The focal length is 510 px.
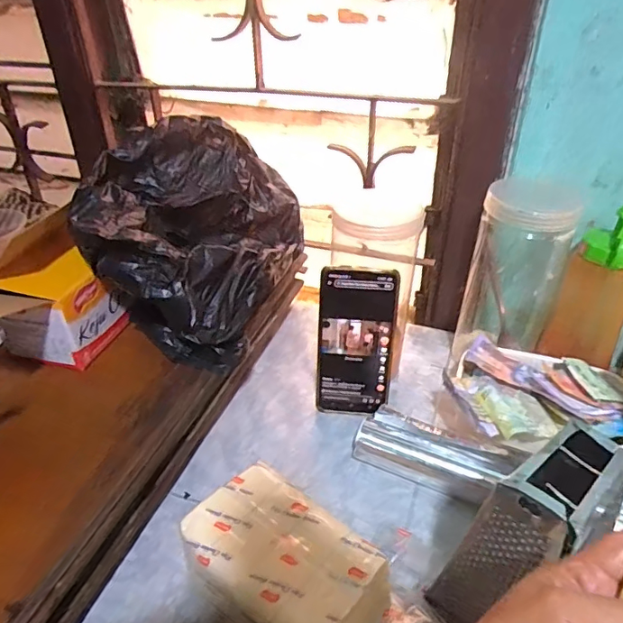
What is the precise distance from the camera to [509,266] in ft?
2.033

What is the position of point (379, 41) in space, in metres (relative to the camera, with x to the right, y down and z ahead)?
(0.079, -0.317, 0.607)

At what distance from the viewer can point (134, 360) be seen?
0.516m

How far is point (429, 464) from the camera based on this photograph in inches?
18.49

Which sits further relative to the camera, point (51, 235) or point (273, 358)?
point (273, 358)

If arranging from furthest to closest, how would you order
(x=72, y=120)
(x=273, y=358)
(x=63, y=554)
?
(x=72, y=120) > (x=273, y=358) > (x=63, y=554)

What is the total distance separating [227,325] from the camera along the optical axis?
19.90 inches

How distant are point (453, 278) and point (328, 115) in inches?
10.54

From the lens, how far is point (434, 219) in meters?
0.704

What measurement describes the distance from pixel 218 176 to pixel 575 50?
0.365 meters

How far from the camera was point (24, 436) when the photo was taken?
432 mm

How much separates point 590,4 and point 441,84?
0.578ft

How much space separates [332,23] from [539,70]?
250 millimetres

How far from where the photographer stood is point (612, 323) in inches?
21.87

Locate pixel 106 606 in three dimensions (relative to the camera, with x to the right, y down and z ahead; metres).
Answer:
(-0.161, 0.232, 0.395)

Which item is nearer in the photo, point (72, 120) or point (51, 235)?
point (51, 235)

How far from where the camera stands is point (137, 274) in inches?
17.28

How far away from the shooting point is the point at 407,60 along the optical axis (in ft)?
2.004

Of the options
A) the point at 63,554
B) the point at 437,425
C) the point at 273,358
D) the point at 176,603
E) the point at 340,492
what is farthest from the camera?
the point at 273,358

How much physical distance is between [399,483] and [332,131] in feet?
1.479

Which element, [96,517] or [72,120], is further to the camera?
[72,120]

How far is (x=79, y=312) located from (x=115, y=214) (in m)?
0.103

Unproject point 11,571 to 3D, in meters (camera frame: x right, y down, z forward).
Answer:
(-0.200, 0.173, 0.333)
